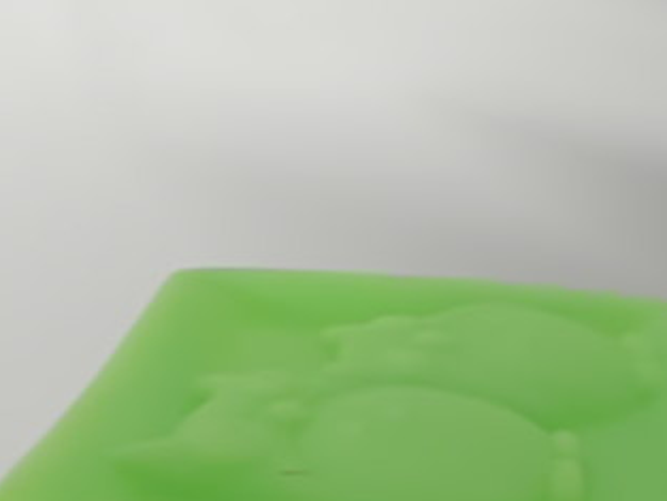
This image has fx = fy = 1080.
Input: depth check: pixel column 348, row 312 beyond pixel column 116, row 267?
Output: no
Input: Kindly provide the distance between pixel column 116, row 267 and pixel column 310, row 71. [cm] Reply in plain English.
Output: That's roughly 5.6 cm.
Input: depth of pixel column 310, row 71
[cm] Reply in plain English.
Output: It's roughly 20.7 cm from the lens.
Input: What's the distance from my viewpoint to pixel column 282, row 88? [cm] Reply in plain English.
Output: That's 20.8 cm.
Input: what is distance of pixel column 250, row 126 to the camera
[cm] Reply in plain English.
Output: I'd say 21.1 cm.
